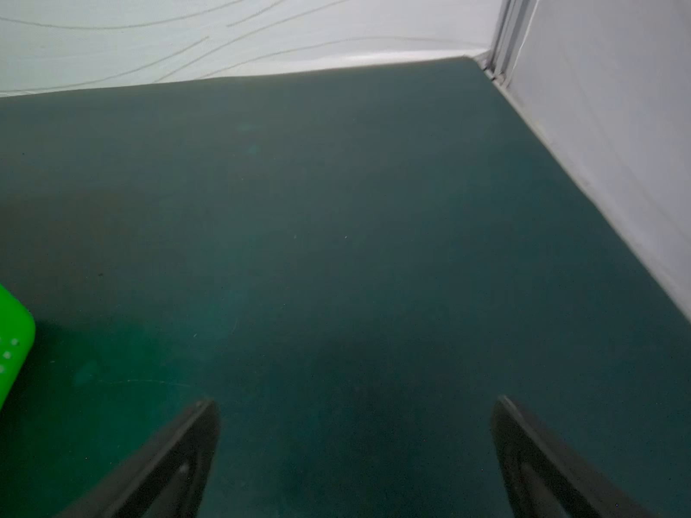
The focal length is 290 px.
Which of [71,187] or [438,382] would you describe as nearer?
[438,382]

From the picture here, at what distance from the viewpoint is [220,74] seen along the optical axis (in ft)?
1.381

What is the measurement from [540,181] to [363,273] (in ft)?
0.677

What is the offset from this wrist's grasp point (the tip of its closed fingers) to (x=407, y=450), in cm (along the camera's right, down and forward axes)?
(3.0, 4.9, 6.7)

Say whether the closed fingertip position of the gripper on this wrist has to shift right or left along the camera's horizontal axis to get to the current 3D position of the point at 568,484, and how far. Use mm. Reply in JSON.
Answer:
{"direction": "right", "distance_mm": 45}

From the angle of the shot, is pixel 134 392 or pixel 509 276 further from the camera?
pixel 509 276

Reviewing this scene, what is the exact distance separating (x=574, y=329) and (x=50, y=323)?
0.366 m

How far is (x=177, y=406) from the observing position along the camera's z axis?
0.173m

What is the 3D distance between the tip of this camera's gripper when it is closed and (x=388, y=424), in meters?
0.086

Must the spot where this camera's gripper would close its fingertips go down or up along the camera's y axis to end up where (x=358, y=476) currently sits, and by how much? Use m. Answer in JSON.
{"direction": "down", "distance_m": 0.057}

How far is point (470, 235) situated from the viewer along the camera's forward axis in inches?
9.82

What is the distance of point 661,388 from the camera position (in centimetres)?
18.0

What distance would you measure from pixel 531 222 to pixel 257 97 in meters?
0.356

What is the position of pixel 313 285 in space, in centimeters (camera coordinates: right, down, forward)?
(-2.4, 1.8, 22.2)

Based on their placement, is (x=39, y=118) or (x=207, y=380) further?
(x=39, y=118)

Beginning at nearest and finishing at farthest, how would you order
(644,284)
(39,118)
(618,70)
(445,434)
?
(445,434) < (644,284) < (618,70) < (39,118)

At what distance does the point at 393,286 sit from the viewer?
8.69 inches

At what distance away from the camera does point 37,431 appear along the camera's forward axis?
16.5cm

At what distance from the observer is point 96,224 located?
0.257 metres

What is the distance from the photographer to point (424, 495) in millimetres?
151

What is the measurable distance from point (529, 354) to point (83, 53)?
0.612m

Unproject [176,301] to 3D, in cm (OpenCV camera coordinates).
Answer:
(-12.5, 2.9, 21.3)

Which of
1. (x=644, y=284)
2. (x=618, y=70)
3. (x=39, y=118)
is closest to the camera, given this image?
(x=644, y=284)

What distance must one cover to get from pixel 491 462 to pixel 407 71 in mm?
446

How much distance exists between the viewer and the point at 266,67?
1.382 ft

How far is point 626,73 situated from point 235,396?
41.5 centimetres

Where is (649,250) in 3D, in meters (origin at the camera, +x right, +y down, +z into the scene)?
(0.257, -0.007, 0.248)
